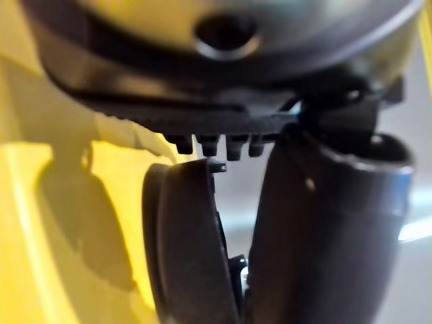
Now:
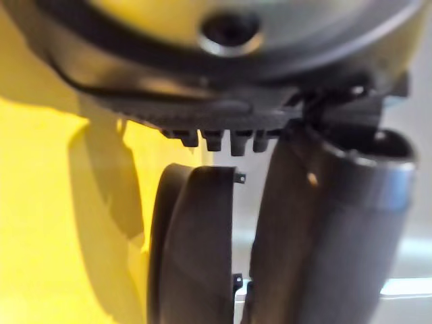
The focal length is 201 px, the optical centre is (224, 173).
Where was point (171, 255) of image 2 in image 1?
[172, 253]
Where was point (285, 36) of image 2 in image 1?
moved
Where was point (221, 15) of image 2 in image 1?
on the gripper
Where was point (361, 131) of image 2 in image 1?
on the gripper
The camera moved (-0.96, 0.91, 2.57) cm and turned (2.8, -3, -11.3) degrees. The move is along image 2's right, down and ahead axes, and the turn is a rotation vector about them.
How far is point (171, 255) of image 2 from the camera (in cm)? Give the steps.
Same point in image 1: (172, 253)
Lens distortion: small
With the camera's turn undone = (172, 253) rotated by (-2.8, 3, 11.3) degrees = (167, 252)
Disparity in x = 167 - 171 = -4 px, too small to triangulate
Estimated depth: about 10.4 cm
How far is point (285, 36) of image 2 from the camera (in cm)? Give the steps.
Same point in image 1: it moved, so can't triangulate
Estimated depth: about 4.1 cm
